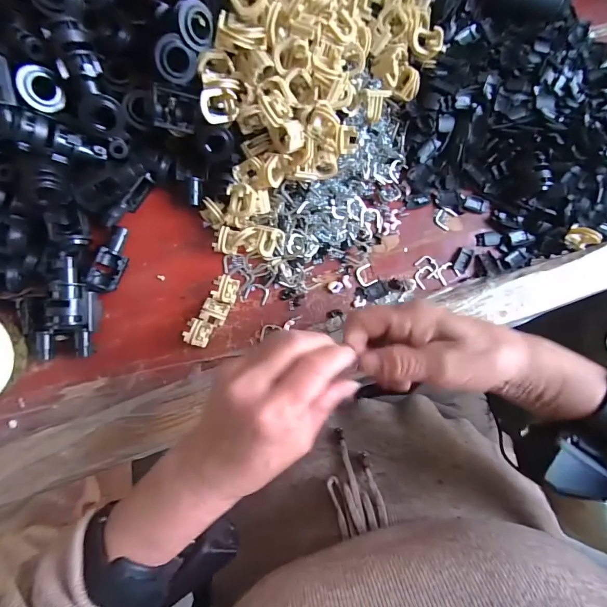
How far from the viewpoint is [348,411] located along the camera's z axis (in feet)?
1.200

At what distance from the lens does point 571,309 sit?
0.414m

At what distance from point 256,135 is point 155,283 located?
0.148 m

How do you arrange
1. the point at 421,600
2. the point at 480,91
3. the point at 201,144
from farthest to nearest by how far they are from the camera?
the point at 480,91, the point at 201,144, the point at 421,600

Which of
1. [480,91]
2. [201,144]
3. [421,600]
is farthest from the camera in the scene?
[480,91]

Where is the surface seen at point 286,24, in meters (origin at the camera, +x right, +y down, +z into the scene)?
(-0.012, -0.198, 0.255)

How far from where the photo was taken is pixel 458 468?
12.27 inches

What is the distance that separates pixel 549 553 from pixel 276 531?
0.187m

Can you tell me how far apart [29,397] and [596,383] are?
0.412 m

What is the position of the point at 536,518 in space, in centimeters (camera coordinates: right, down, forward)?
(20.2, 18.7, 31.1)

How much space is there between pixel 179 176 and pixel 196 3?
11.3cm

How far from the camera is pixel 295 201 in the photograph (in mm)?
310

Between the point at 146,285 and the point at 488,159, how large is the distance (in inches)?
12.71

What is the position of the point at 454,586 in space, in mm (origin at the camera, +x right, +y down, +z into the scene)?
(75, 140, 178)

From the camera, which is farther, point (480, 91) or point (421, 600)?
point (480, 91)

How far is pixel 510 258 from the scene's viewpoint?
334 millimetres

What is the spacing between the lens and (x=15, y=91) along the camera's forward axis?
233 millimetres

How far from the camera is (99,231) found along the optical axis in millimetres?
284

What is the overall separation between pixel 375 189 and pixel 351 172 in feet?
0.105

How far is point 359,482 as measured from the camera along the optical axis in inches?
11.49

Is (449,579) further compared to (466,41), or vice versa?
(466,41)

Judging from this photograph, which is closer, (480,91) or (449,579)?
(449,579)

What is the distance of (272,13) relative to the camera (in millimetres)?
239
